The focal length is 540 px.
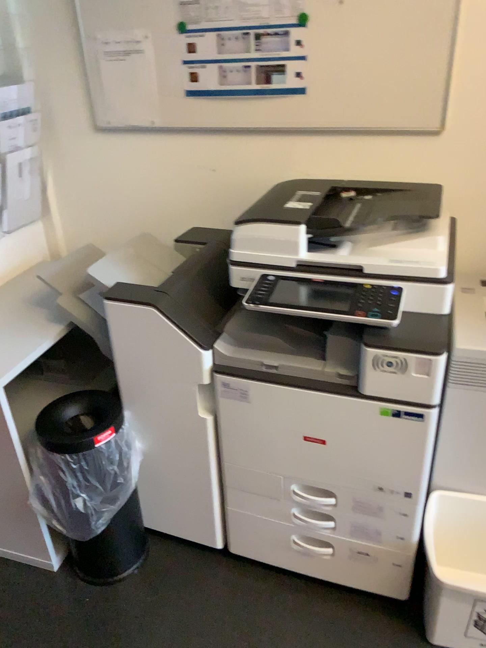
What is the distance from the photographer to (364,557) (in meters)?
1.59

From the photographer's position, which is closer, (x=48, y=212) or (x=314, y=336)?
(x=314, y=336)

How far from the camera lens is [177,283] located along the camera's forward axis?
61.3 inches

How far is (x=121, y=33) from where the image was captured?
178cm

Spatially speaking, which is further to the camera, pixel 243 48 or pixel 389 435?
pixel 243 48

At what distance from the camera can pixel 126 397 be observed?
1655 mm

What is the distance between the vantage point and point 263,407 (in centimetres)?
147

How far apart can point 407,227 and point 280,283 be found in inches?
15.4

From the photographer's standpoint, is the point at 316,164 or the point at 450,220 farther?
the point at 316,164

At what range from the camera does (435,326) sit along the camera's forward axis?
1.25m

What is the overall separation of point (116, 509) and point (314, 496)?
1.98ft

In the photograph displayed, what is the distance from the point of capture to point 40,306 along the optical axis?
189 cm

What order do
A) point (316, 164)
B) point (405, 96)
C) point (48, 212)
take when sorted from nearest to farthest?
1. point (405, 96)
2. point (316, 164)
3. point (48, 212)

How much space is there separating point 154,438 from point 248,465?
1.01 feet

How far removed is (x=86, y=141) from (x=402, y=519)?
5.53 feet

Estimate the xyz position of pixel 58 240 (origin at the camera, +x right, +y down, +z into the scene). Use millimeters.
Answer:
(-764, -318, 2230)

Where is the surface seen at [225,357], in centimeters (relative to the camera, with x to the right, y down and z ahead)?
(-5, 11, 147)

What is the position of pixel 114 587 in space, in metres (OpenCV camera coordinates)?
(-0.42, 0.88, 1.74)

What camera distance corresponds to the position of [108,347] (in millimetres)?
1682

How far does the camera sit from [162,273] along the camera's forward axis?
66.6 inches

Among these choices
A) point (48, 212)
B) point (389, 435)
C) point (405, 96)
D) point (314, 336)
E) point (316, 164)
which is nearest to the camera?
point (389, 435)

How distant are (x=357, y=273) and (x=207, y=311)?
442mm

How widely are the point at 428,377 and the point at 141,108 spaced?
4.37ft
